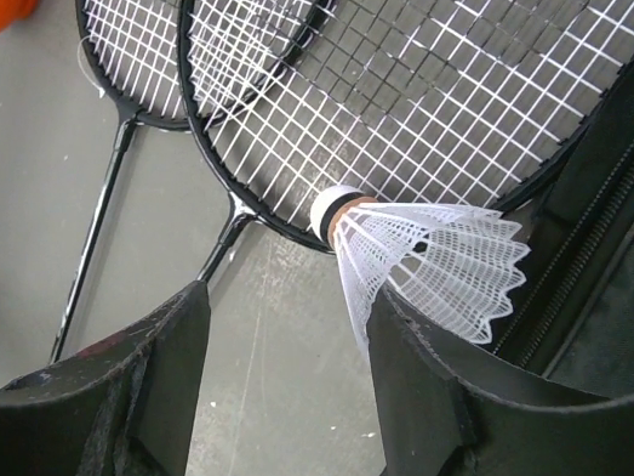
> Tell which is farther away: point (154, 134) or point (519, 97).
point (154, 134)
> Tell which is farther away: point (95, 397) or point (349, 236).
point (349, 236)
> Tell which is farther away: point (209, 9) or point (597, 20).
point (209, 9)
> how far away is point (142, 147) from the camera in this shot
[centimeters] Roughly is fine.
approximately 29 cm
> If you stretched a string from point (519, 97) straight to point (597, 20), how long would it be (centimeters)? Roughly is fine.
approximately 3 cm
